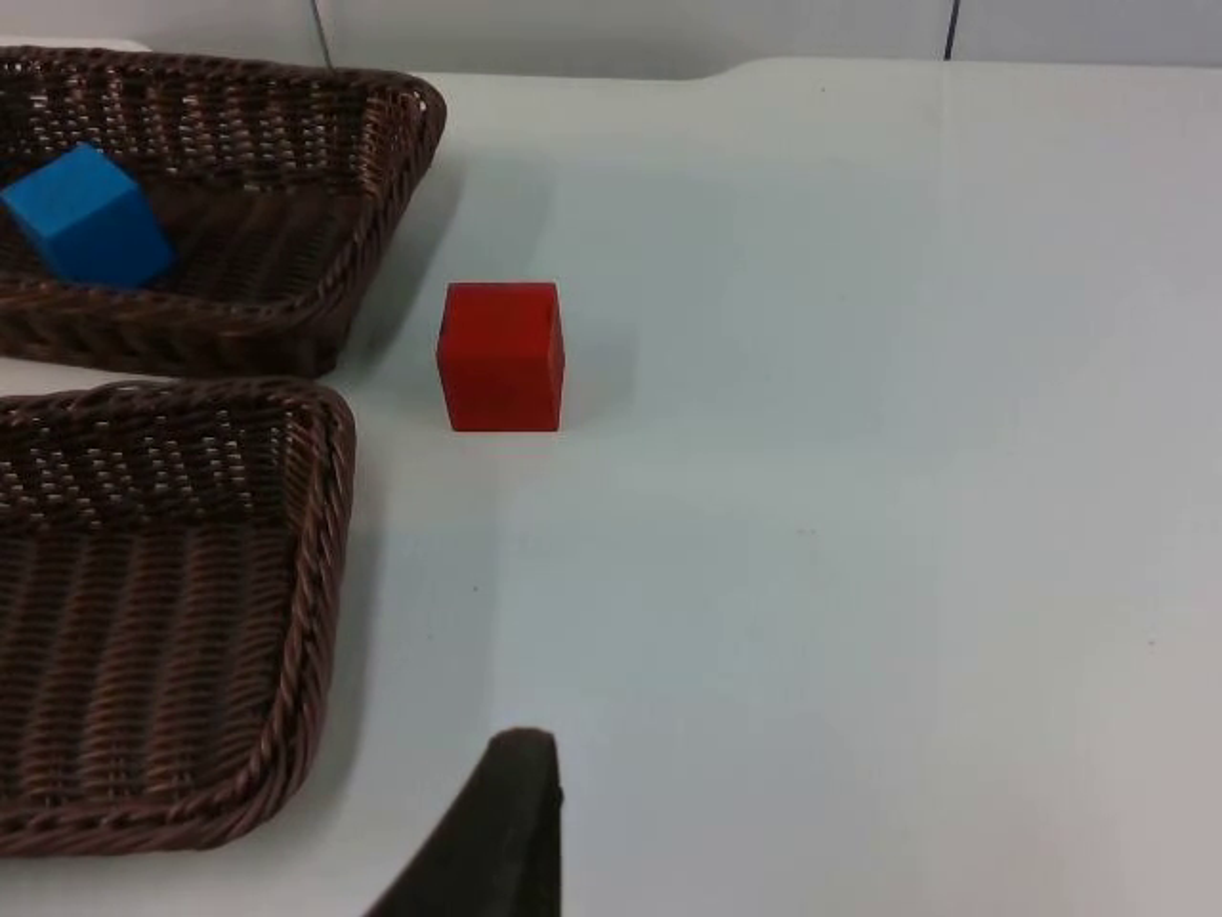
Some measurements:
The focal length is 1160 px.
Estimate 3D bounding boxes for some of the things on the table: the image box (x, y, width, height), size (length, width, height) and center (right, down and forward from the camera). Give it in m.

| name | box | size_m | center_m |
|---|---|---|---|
| red cube | [437, 283, 128, 149] | [0.052, 0.046, 0.049] | [-0.046, -0.043, 0.526] |

